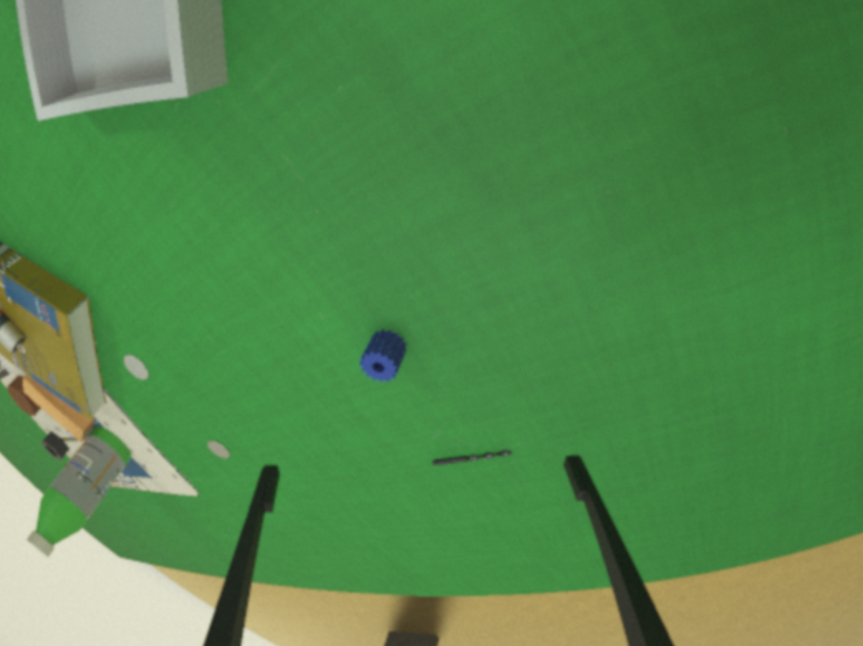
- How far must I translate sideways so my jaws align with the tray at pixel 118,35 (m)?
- 0.139 metres to the left
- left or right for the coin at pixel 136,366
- left
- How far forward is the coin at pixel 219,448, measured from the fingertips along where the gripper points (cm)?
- 18.0 centimetres
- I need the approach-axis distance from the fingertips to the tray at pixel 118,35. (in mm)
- 132 millimetres
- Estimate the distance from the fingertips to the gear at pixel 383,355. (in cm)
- 10.3 centimetres
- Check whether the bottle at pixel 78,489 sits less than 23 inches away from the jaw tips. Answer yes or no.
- yes
